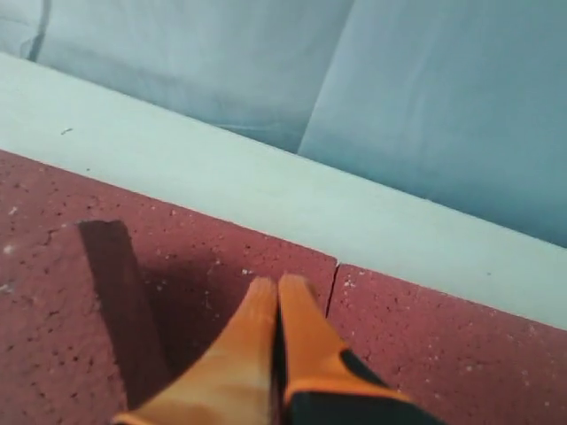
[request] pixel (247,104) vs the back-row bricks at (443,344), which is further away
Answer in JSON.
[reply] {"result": "pixel (247,104)"}
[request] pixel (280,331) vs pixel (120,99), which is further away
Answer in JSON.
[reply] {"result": "pixel (120,99)"}
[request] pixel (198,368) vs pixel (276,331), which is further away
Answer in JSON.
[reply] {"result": "pixel (276,331)"}
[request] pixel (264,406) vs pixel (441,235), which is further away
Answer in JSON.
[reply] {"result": "pixel (441,235)"}
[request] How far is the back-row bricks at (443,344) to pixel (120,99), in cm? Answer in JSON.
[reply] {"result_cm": 25.7}
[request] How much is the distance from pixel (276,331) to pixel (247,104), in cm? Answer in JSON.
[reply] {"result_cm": 23.3}
